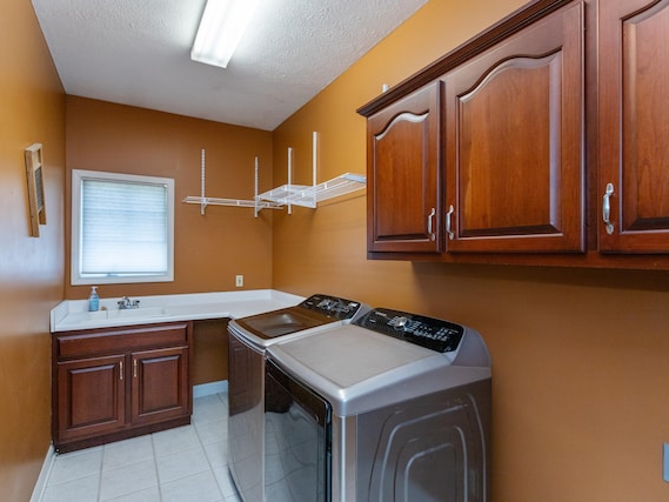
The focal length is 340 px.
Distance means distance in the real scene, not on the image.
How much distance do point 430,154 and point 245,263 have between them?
2520 mm

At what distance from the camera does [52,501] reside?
181 cm

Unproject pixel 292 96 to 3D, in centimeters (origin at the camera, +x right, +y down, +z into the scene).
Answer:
(-35, -126, 276)

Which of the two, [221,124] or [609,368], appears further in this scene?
[221,124]

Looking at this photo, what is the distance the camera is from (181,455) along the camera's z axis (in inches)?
89.0

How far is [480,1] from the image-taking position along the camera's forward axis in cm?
148

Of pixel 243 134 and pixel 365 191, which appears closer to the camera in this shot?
pixel 365 191

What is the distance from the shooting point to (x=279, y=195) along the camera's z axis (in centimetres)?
273

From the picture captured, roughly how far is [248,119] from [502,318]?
279 cm

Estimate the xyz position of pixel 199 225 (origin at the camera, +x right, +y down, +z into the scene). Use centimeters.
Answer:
(-129, -25, 317)

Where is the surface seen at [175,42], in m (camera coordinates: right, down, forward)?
(-0.96, -1.26, 2.01)

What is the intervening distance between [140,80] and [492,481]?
3194mm

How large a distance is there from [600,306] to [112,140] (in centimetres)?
339

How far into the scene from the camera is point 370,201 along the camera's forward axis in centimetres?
160

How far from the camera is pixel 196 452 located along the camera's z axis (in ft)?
7.56

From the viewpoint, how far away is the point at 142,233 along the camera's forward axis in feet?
9.61

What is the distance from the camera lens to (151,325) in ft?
8.10

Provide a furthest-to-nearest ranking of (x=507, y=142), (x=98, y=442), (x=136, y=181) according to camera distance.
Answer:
(x=136, y=181)
(x=98, y=442)
(x=507, y=142)

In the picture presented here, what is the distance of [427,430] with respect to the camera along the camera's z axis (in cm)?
119

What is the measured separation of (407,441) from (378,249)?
0.77 m

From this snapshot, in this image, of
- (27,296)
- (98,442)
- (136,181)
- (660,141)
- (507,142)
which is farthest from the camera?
(136,181)

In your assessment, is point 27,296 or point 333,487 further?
point 27,296

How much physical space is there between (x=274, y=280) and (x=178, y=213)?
3.70 ft
